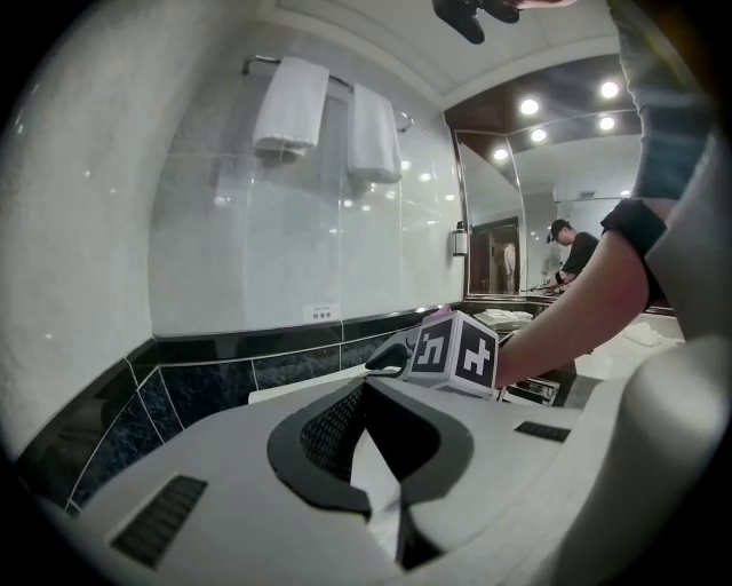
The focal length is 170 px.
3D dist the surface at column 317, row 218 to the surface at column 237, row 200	191 mm
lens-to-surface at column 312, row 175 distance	387 mm
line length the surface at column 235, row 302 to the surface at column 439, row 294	733 mm
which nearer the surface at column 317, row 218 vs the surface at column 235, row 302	the surface at column 235, row 302
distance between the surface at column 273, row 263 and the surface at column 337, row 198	242 mm
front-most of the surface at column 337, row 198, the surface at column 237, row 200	the surface at column 237, row 200
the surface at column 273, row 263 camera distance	363 mm
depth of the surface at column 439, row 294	728 mm
